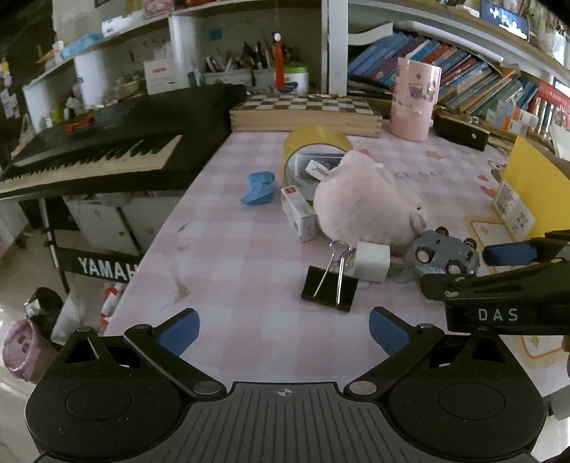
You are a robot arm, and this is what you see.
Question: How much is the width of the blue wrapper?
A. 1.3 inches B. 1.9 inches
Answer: A. 1.3 inches

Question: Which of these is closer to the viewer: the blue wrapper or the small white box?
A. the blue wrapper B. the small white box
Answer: B. the small white box

